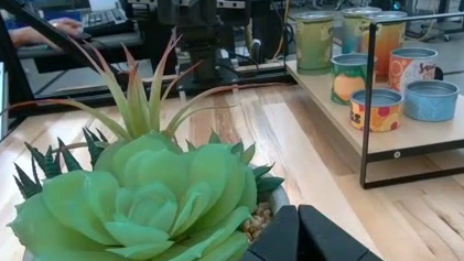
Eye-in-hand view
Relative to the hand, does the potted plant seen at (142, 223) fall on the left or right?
left
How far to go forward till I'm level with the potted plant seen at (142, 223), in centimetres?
1.8
